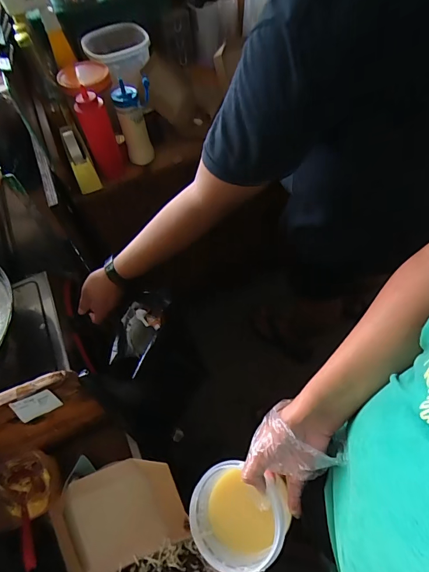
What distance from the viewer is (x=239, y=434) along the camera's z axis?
148.8cm

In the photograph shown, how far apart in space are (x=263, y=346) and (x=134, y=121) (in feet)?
3.344

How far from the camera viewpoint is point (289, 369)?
156.6 cm

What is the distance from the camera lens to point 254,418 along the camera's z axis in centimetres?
151.4

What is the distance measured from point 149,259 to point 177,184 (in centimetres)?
43.2

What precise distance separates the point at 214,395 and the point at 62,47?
1279 millimetres

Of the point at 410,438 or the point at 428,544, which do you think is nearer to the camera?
the point at 428,544

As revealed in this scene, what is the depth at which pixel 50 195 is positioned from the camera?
844mm

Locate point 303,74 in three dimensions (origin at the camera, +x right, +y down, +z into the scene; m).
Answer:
(0.115, -0.273, 0.469)

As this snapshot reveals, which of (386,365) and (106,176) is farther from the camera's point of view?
(106,176)

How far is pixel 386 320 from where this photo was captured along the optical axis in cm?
40.6

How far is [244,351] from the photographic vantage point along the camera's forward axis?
154.1cm

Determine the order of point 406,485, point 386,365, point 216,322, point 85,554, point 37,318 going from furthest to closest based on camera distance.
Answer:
point 216,322 → point 37,318 → point 85,554 → point 386,365 → point 406,485

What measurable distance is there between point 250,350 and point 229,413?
0.896 ft

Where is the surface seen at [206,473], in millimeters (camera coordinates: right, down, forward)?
(-10, 247, 476)

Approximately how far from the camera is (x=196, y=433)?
56.37 inches

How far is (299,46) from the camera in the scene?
436mm

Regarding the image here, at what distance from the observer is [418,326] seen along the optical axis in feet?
1.279

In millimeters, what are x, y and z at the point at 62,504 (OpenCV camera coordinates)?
(-223, 320, 528)

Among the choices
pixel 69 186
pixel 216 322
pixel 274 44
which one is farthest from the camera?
pixel 216 322

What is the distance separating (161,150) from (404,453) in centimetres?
93.1

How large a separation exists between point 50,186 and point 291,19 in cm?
64.6

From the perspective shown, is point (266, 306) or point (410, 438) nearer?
point (410, 438)
